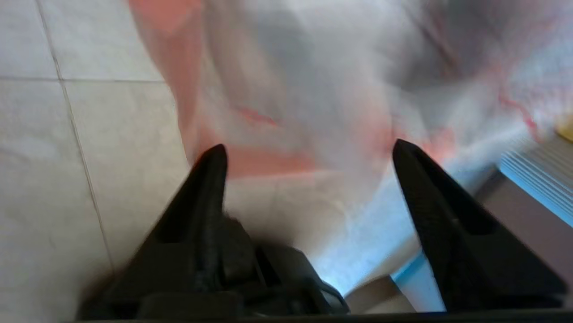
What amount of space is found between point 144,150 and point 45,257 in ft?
0.86

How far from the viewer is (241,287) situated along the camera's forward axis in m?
0.47

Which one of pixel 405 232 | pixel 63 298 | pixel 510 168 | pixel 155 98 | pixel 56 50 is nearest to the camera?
pixel 56 50

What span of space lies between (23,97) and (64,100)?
0.03 m

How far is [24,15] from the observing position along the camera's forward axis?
0.26 metres

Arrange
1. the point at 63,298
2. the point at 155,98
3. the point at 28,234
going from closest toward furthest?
the point at 155,98
the point at 28,234
the point at 63,298

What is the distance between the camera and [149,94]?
0.35m

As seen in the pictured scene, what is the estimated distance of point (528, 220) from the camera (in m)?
0.93

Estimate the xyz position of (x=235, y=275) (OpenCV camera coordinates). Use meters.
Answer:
(-0.084, 0.183, 0.474)

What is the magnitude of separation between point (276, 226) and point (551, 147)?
2.004 feet

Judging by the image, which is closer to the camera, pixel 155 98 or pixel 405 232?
pixel 155 98

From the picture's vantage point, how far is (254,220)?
2.044 feet

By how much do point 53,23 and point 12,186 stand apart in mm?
223

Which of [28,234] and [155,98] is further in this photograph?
[28,234]

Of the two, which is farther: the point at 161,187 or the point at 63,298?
the point at 63,298

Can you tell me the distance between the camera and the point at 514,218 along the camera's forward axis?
0.96 metres

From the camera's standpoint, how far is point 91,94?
329 mm

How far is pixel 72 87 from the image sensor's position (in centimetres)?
31.7

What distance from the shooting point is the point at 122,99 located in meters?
0.35

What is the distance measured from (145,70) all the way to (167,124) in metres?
0.08

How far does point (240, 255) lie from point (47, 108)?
0.33 meters

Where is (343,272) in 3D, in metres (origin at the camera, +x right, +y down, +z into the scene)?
(0.219, 0.417, 1.104)

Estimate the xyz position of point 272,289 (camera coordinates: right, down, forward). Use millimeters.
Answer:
(-22, 203, 466)
